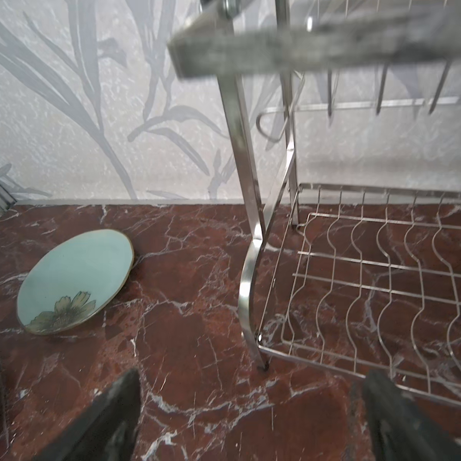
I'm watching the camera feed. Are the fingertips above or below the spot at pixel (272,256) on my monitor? below
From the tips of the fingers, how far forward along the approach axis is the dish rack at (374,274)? ~0.255 metres
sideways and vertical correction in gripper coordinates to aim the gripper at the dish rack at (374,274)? right by 0.191 metres, down by 0.138 metres
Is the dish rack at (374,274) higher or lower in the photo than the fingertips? higher
